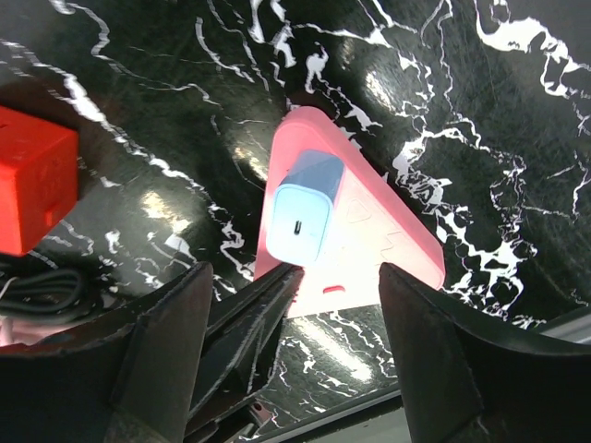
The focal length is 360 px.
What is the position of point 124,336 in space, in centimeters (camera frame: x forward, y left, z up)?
(7.7, 3.8, -2.4)

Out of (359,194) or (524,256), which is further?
(524,256)

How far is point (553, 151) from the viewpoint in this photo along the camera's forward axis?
0.720ft

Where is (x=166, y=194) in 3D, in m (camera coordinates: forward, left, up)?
(0.245, 0.090, 0.021)

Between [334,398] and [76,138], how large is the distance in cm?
33.7

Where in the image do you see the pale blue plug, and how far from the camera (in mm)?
[305, 208], 158 mm

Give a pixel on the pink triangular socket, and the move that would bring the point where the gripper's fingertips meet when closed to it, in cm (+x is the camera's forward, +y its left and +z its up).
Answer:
(388, 232), offset (5.5, -5.2, 1.6)

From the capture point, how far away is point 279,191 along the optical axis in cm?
15.7

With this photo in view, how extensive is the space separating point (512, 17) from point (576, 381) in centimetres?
19.6

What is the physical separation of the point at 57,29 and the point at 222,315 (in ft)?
0.576

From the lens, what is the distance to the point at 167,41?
191 millimetres

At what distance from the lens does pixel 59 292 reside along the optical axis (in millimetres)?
281

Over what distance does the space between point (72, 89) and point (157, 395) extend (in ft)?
0.633

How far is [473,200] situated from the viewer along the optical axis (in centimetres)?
24.1

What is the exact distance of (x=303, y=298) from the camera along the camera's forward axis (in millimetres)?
247

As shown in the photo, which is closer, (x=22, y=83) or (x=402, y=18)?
(x=402, y=18)

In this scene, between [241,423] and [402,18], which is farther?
[241,423]

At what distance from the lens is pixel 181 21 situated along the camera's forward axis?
18.5 centimetres

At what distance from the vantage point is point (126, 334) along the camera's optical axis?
0.259 ft

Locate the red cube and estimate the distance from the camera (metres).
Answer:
(32, 176), 0.188 metres
